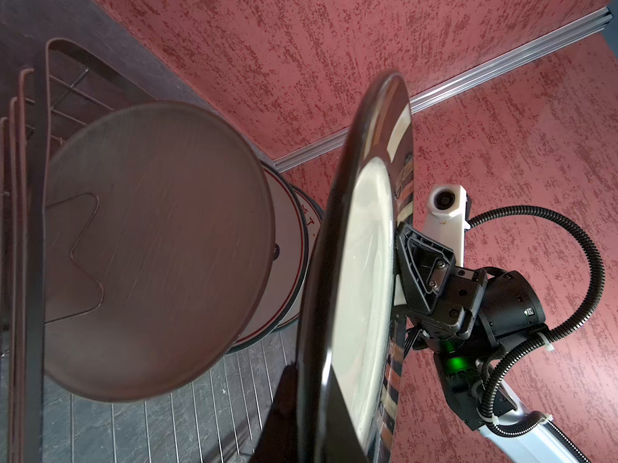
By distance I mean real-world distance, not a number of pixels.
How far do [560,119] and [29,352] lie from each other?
1.013 meters

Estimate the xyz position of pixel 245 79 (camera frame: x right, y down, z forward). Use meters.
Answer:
(-0.139, -0.312, 0.569)

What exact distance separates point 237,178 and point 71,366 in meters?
0.160

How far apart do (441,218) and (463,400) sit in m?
0.186

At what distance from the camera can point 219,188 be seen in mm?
197

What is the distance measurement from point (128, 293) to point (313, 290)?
0.178 meters

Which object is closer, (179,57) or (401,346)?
(401,346)

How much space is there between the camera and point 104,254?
0.624 feet

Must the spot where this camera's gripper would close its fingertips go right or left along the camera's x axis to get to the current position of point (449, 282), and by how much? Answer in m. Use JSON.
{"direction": "right", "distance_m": 0.134}

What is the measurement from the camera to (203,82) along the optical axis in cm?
55.1

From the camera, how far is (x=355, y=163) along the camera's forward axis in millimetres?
77

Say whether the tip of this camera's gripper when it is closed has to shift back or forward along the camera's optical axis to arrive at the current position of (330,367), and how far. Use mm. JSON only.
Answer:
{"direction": "back", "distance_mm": 29}

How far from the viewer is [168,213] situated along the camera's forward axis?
0.654ft

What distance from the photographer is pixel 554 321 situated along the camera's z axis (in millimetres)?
620

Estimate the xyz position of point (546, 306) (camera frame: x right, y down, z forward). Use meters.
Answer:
(0.571, 0.169, 0.629)

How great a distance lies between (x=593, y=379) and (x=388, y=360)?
0.713m

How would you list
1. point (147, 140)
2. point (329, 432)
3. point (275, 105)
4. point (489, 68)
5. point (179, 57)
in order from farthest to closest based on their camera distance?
1. point (489, 68)
2. point (275, 105)
3. point (179, 57)
4. point (147, 140)
5. point (329, 432)

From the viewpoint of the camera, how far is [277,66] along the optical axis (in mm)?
561

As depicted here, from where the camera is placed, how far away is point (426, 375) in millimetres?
690

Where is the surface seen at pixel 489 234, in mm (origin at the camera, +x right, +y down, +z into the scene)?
(477, 6, 691)

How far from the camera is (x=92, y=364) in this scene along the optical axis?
0.171m

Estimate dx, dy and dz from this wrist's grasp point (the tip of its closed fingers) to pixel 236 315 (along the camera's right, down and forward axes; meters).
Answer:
(-0.047, 0.002, 0.079)

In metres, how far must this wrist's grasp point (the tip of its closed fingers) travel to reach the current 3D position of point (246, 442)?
0.391

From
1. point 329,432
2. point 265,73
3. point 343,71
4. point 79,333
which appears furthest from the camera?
point 343,71

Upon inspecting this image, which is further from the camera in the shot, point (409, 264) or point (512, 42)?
point (512, 42)

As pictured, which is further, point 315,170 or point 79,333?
point 315,170

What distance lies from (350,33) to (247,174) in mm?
492
